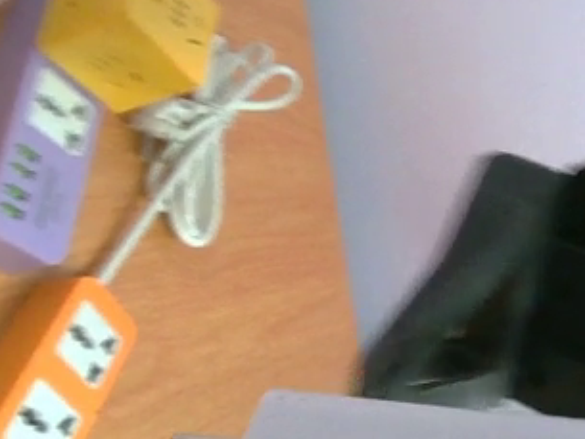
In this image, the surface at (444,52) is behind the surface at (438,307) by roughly 61.8 cm.
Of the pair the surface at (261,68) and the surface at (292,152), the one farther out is the surface at (292,152).
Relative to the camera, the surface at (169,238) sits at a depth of 51.6 cm.
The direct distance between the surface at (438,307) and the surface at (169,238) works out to 38.6 cm.
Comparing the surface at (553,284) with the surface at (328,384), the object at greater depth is the surface at (328,384).
